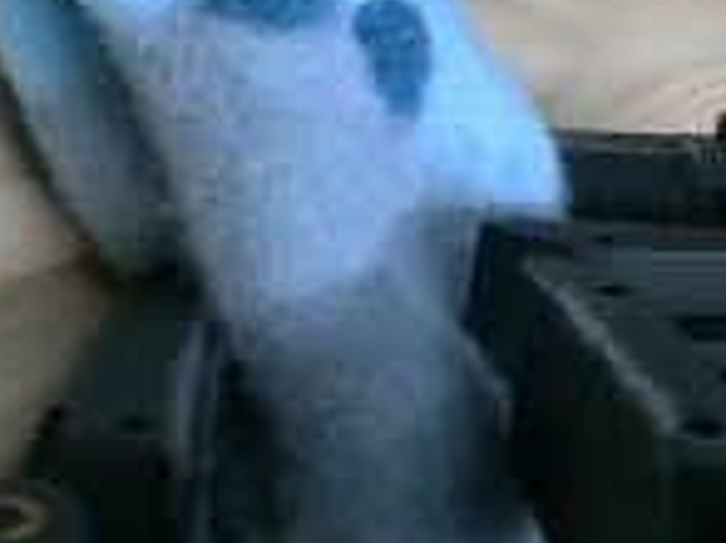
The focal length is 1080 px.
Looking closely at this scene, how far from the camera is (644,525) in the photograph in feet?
0.229

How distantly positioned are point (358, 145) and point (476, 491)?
0.032m

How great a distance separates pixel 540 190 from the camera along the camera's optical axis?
12.4 centimetres

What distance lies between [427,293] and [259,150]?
2.2cm

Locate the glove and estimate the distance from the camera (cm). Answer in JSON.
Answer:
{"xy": [269, 185], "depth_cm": 8.8}

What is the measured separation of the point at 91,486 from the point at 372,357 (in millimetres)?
31

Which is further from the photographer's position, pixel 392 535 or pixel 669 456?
pixel 392 535

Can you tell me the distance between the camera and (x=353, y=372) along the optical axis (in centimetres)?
9.0

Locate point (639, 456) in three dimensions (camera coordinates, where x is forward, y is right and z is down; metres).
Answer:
(0.071, 0.018, 0.012)

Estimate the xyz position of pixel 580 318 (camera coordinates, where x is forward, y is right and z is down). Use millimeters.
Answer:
(85, 17, 4)

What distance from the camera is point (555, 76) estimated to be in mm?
220

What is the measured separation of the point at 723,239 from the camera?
11.1 cm

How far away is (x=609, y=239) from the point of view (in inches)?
4.23

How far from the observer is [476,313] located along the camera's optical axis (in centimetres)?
10.7

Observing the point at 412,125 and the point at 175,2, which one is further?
the point at 412,125

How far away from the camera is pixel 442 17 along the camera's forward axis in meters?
0.113

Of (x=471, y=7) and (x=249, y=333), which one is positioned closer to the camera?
(x=249, y=333)
